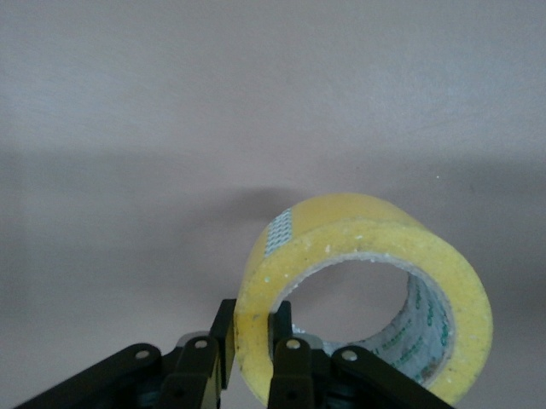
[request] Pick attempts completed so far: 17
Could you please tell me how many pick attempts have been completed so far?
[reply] So far, 17 pick attempts have been completed.
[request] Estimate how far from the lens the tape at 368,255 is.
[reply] approximately 13.2 centimeters
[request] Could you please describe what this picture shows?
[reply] A black gripper is holding a roll of yellow tape by its edge, above a plain greyish surface.
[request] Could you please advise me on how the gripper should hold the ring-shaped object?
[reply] Please grip it firmly but gently across the wall of the ring, with one finger inside the hole and one outside, so it doesn't slip or get crushed.
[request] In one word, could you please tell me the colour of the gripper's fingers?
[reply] Black
